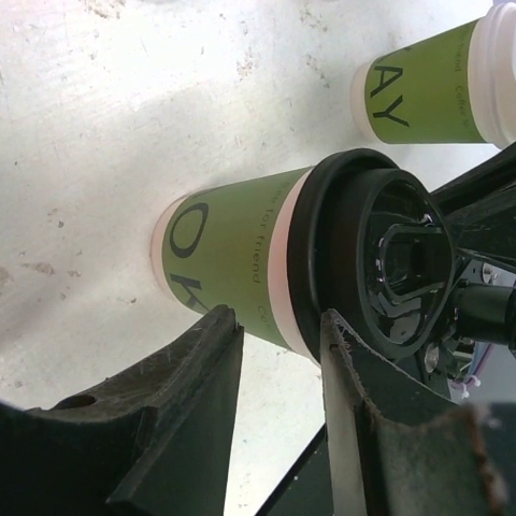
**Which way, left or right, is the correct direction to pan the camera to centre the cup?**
Right.

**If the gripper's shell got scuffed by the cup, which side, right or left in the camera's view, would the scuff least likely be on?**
Left.

